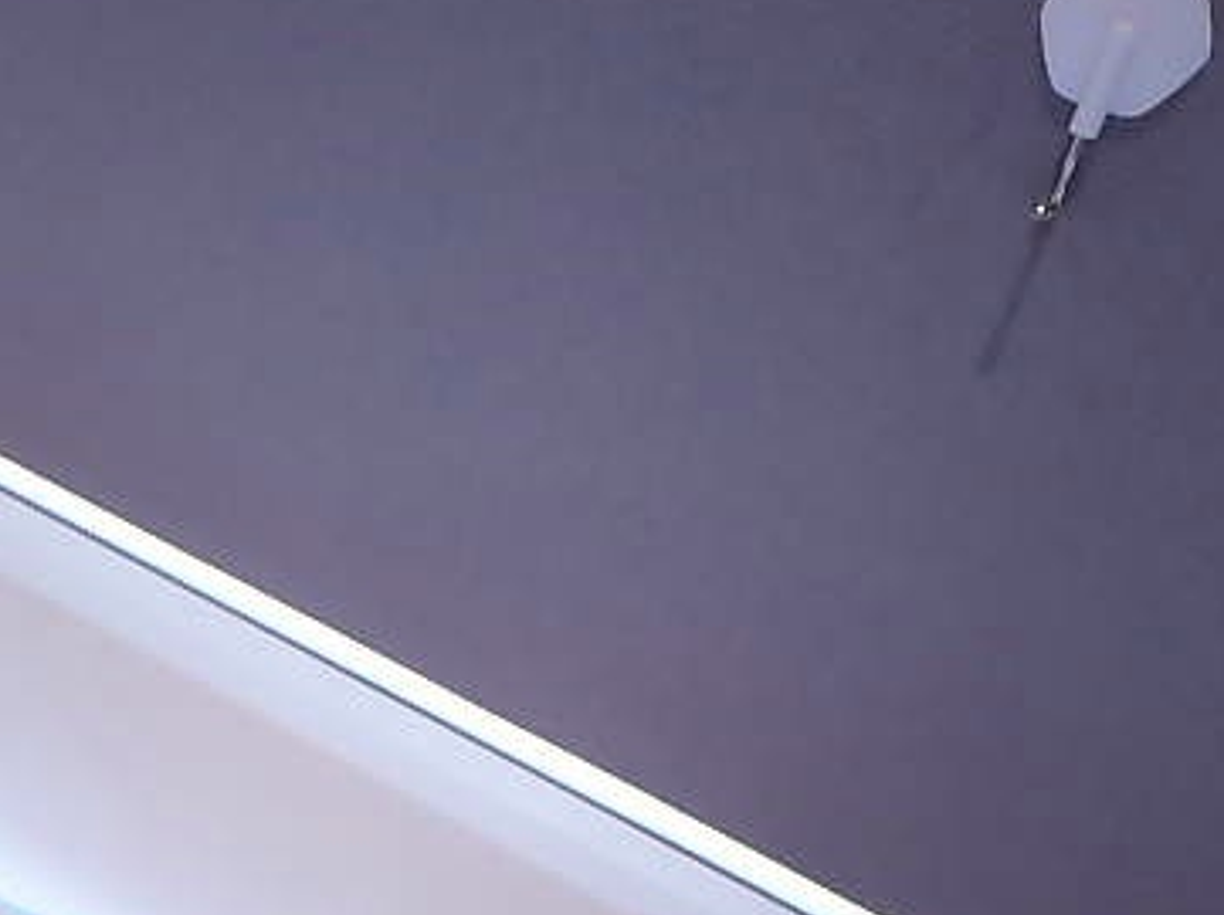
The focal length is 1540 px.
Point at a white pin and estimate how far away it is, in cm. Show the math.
Pixel: (1123, 32)
Opposite edges: (1042, 9), (1144, 114)
Size in pixels = sqrt((1144 - 1042)^2 + (114 - 9)^2) = 146 px
Physical size ≈ 2.8 cm
Distance from the camera = focal length * physical size / size in pixels = 1540 * 2.8 / 146 = 29.5 cm
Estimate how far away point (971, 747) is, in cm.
38.8
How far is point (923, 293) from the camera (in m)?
0.33
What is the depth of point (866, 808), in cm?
41.1
